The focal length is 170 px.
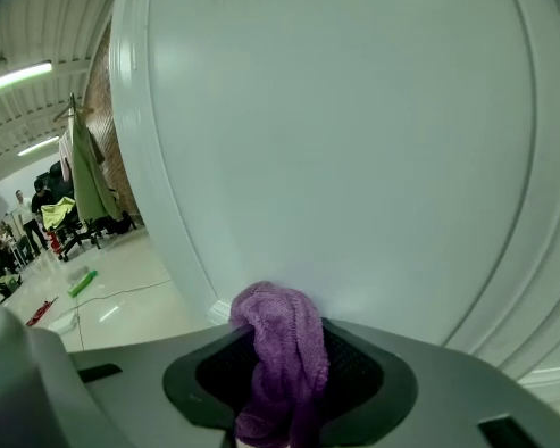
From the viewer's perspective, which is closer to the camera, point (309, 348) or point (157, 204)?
point (309, 348)

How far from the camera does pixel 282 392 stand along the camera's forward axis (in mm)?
67

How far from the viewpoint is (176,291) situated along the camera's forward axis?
574 millimetres

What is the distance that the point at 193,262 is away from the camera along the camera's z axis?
0.461ft

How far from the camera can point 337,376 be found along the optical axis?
0.064m

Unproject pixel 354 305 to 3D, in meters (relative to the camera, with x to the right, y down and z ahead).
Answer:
(0.037, 0.040, 0.074)

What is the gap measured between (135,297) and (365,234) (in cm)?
86.2

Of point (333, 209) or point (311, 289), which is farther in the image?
point (311, 289)

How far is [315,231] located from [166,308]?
657 millimetres

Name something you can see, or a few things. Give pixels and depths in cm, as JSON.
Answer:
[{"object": "purple cloth", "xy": [284, 345], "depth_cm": 7.5}]

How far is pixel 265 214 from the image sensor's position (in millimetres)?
79

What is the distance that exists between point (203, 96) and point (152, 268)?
0.962 meters

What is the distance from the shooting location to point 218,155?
7.9 centimetres

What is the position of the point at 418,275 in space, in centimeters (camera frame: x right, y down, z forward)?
(5.3, 1.9, 5.2)

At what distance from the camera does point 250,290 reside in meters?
0.107

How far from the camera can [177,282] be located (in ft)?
0.620
